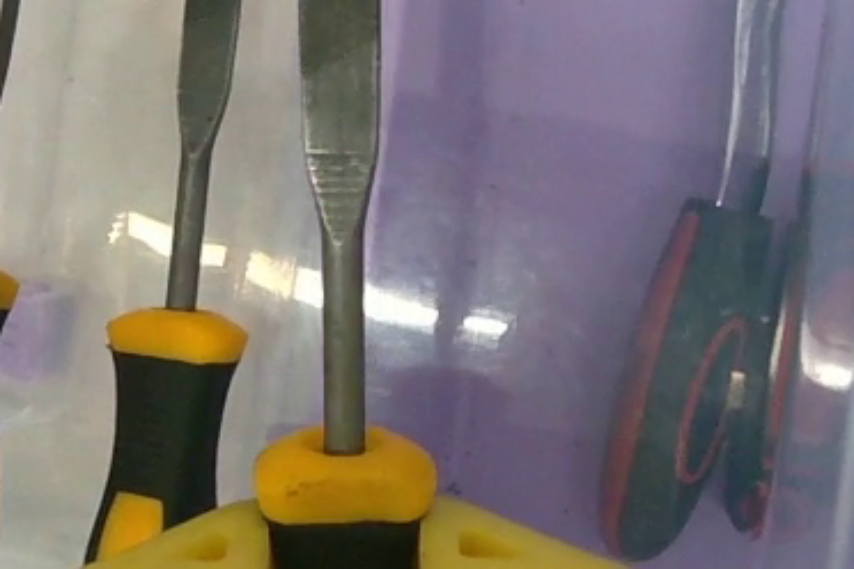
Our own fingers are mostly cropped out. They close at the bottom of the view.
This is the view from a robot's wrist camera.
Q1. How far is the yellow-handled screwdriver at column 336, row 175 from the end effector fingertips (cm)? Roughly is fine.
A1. 4

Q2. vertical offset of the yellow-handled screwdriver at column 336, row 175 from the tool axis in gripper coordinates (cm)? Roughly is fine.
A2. up by 4

